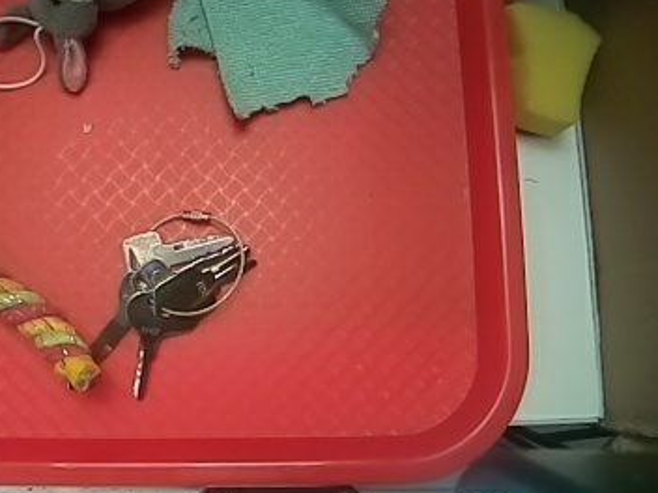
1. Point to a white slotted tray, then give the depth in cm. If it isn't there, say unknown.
unknown
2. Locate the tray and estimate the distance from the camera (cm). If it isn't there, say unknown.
[376, 337], 29.1 centimetres
